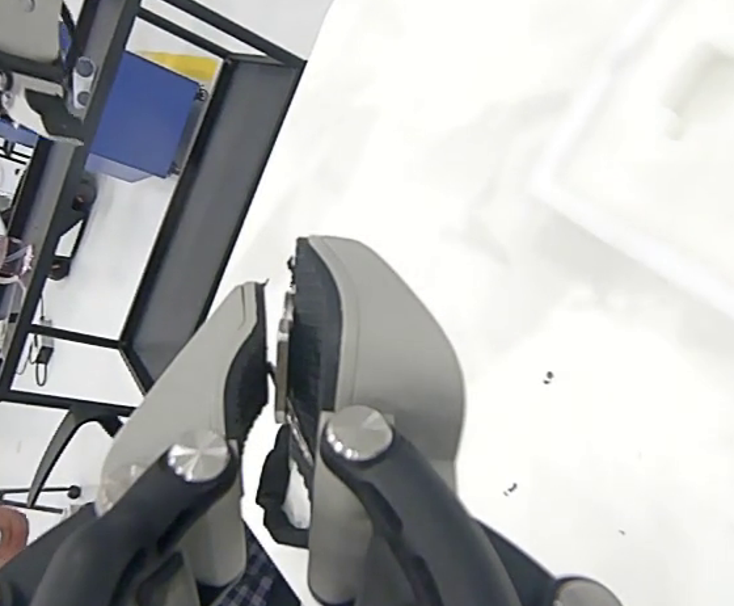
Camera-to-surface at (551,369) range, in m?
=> About 0.452 metres.
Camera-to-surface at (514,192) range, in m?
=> About 0.505 metres.
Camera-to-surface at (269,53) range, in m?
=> About 1.136 metres.
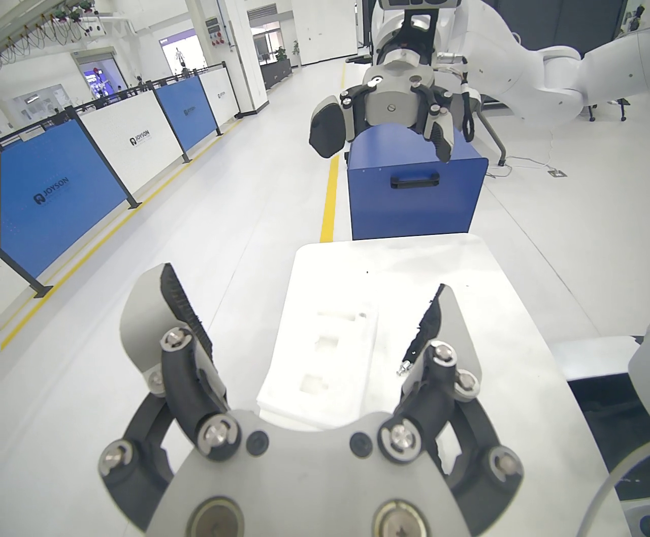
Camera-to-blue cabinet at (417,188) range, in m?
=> About 0.758 metres.
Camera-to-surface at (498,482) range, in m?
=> About 0.055 metres.
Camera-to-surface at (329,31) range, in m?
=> About 5.597 metres.
